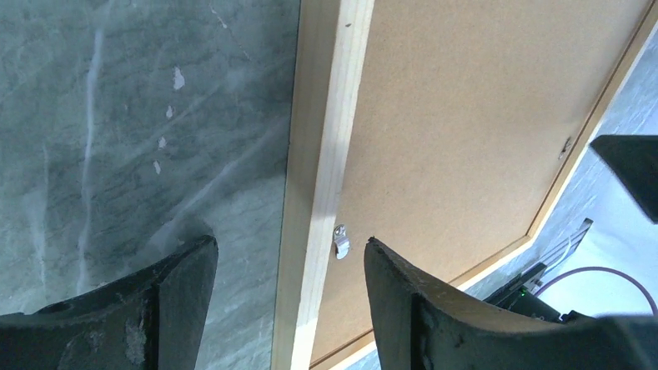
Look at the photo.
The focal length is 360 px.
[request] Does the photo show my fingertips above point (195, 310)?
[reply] Yes
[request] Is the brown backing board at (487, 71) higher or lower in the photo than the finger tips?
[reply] Higher
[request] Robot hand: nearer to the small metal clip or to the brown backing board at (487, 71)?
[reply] The small metal clip
